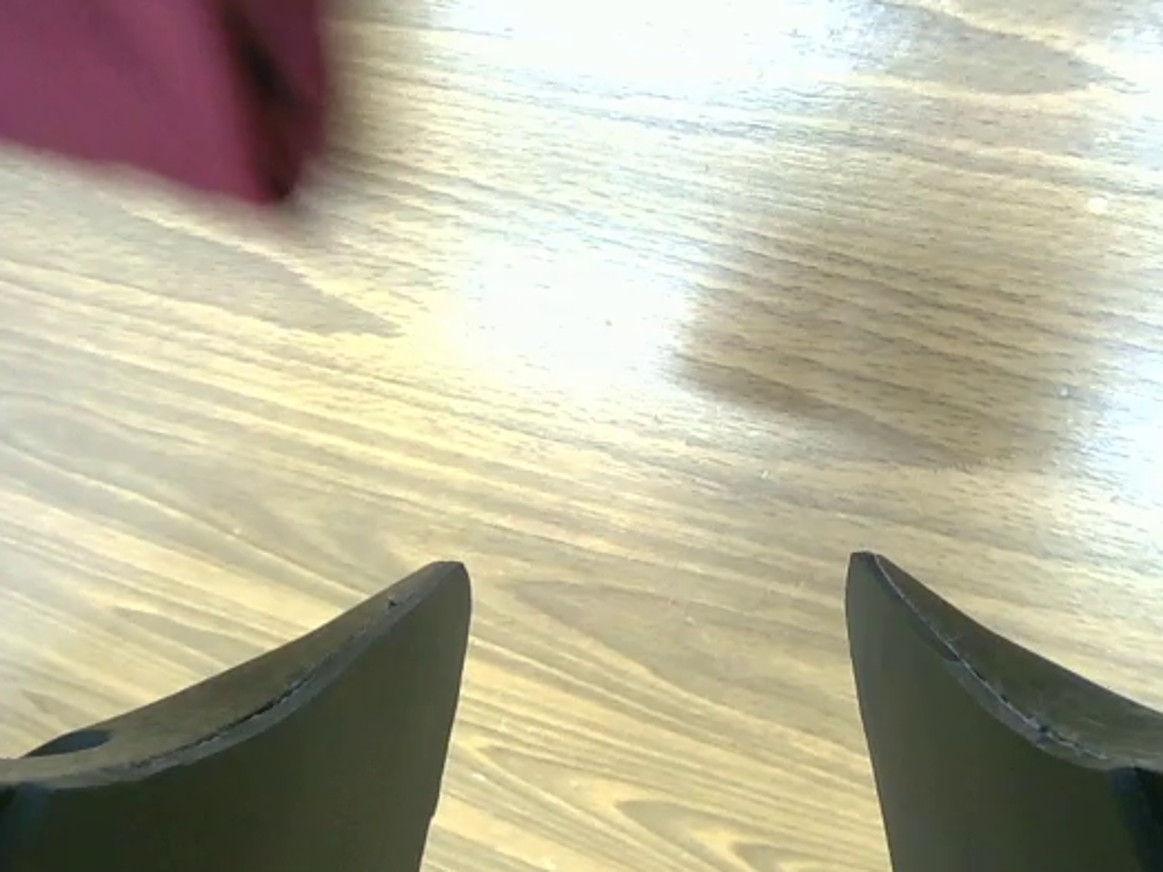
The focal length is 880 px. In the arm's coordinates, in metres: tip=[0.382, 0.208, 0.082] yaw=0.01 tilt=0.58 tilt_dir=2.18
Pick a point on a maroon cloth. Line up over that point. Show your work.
Maroon cloth: at (156, 47)
Going straight down, the gripper lands at: (738, 470)
Error right in the image ≈ -0.126 m
Error up in the image ≈ 0.087 m
Image right, in the arm's axes = (cos(yaw), sin(yaw)) = (cos(0.01), sin(0.01)) = (1.000, 0.010)
Image up, in the arm's axes = (-sin(yaw), cos(yaw)) = (-0.010, 1.000)
Move = error right × image right + error up × image up = -0.126 × (1.000, 0.010) + 0.087 × (-0.010, 1.000) = (-0.127, 0.086) m
Goal = tip + move = (0.382, 0.208) + (-0.127, 0.086) = (0.255, 0.294) m
Distance to move = √((-0.127)² + 0.086²) = 0.153 m
Lined up to begin with (within 0.02 m)? 0.153 ≥ 0.02, so no
